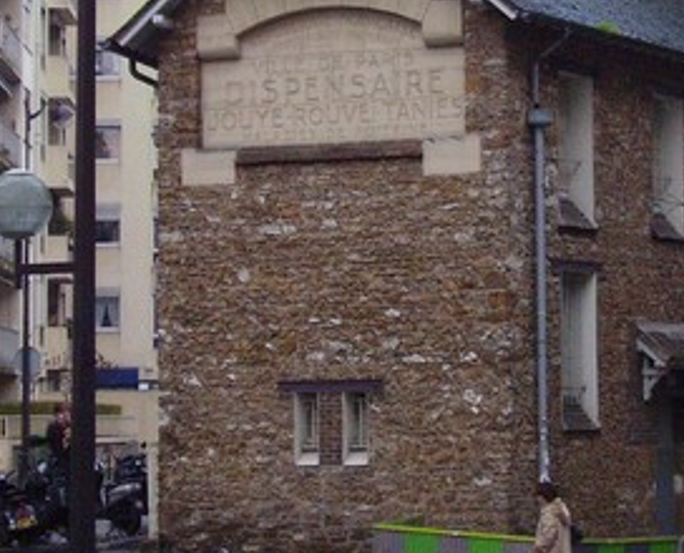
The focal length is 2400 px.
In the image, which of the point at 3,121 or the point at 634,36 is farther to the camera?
the point at 3,121

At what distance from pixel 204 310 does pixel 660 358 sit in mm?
5845

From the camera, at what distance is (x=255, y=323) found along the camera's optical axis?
30.6 meters

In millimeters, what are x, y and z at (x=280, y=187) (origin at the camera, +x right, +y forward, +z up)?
(-781, 30634, 1134)

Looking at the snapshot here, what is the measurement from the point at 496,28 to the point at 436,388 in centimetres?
444

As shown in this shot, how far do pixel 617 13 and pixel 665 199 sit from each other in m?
2.76

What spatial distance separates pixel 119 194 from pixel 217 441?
158 ft

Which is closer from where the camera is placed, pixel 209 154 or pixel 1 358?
pixel 209 154

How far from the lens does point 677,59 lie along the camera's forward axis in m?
31.7

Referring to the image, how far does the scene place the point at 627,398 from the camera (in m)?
30.9

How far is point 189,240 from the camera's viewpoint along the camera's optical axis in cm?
3118

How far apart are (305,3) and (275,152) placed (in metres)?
1.92

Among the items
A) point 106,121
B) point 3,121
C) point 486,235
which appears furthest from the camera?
point 106,121

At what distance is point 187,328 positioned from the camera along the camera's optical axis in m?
31.1

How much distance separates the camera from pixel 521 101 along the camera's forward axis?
29.4 meters

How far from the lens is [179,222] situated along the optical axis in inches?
1232

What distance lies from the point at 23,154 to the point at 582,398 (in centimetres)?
3868

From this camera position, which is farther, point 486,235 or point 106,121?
point 106,121

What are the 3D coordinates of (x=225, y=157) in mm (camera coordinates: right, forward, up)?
(-1501, 31038, 1536)

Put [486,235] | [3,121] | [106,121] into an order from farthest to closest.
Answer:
[106,121] > [3,121] > [486,235]

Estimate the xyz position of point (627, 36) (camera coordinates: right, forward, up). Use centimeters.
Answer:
(362, 3030, 305)

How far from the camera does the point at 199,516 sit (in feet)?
101

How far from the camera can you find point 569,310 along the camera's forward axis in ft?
99.8
